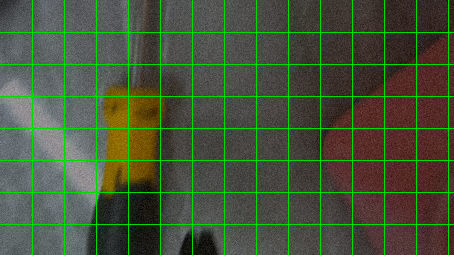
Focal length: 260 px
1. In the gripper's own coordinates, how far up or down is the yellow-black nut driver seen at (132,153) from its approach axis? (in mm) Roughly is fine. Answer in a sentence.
To bring the jaws onto the yellow-black nut driver seen at (132,153) vertically in the wrist view, the gripper should travel 22 millimeters up.
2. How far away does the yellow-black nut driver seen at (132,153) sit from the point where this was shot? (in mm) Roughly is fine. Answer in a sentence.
The distance between the camera and the yellow-black nut driver seen at (132,153) comes out to 106 millimeters.
